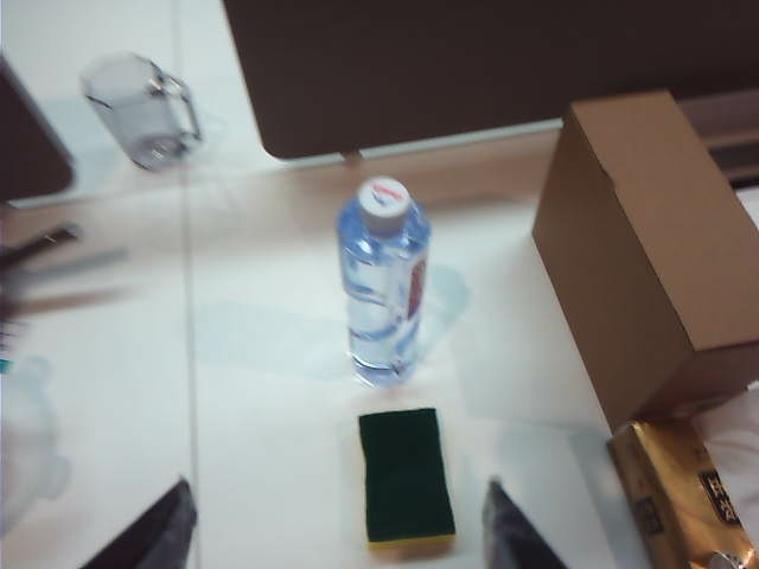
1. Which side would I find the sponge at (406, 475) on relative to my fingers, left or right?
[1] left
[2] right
2
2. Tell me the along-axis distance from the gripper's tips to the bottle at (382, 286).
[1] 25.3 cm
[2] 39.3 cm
1
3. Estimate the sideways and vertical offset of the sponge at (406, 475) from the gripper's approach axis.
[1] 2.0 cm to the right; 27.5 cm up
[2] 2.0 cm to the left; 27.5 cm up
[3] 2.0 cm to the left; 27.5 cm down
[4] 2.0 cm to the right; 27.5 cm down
4
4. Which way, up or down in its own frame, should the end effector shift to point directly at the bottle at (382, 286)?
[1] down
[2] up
1
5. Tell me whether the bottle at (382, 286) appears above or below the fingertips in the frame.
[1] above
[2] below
1
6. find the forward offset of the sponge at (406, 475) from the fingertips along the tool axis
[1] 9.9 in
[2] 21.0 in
1
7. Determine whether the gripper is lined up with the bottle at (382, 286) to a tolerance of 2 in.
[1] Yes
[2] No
2
